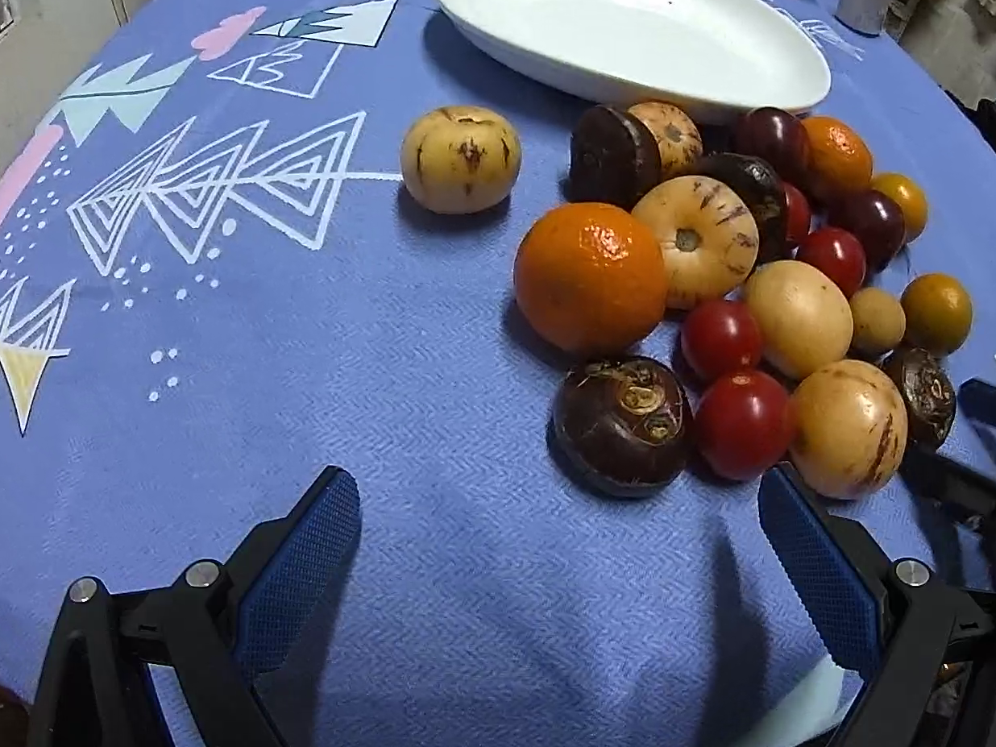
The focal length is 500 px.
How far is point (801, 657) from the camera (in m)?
0.11
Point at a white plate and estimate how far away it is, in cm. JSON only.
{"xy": [596, 22], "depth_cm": 28.7}
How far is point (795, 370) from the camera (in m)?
0.16
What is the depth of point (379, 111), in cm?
21.3
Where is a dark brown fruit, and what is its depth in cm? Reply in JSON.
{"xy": [623, 418], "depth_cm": 12.4}
